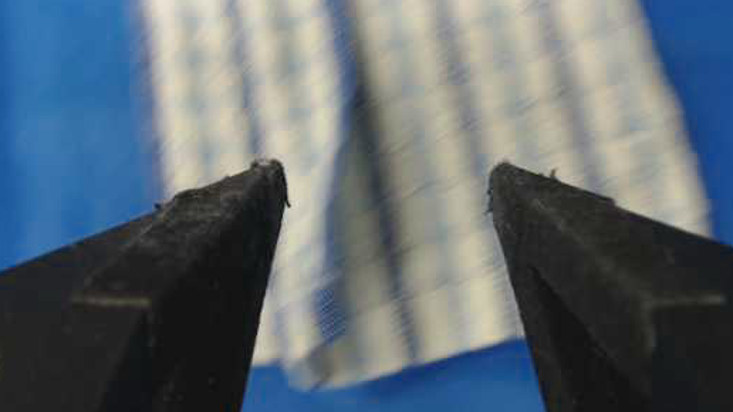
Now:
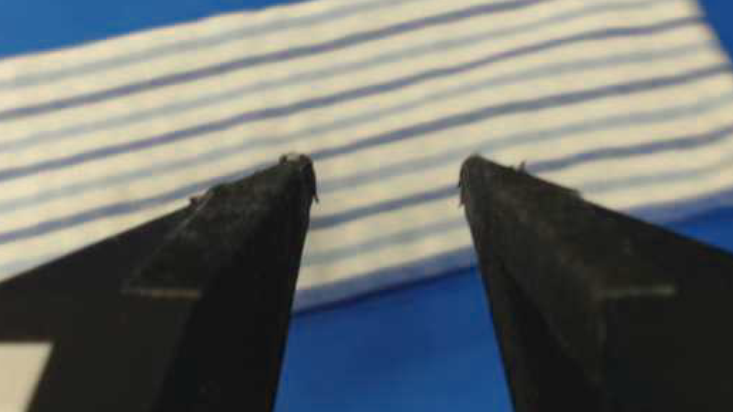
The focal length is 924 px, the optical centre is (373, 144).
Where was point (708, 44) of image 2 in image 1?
out of view
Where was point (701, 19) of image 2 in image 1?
out of view
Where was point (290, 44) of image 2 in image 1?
out of view
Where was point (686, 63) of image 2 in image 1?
out of view
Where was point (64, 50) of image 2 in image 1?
out of view
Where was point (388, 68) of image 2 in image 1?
out of view
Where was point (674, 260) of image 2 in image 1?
on the gripper
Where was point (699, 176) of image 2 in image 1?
out of view
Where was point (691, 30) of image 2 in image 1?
out of view
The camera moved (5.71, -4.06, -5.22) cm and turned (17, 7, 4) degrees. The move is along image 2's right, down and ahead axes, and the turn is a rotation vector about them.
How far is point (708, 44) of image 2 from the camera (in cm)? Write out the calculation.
Match in image 1: out of view, so can't triangulate
Depth ~ 39.7 cm
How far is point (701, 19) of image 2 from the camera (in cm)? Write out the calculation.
Match in image 1: out of view, so can't triangulate
Depth ~ 40.6 cm
